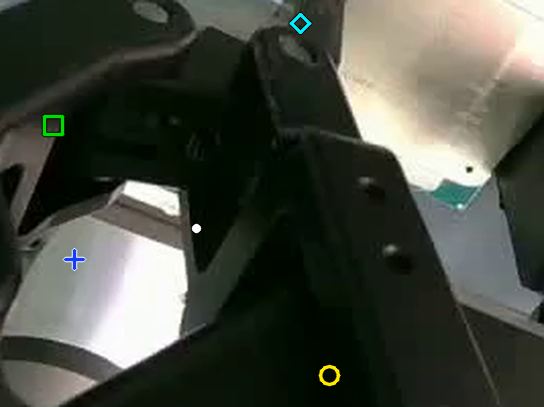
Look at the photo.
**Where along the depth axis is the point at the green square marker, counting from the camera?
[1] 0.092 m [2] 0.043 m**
1

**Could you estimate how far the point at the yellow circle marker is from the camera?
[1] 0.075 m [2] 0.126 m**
1

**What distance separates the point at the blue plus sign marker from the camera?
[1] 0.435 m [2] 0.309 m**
1

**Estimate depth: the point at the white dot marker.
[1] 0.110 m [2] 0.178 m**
1

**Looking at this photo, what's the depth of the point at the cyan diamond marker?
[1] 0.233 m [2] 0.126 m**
2

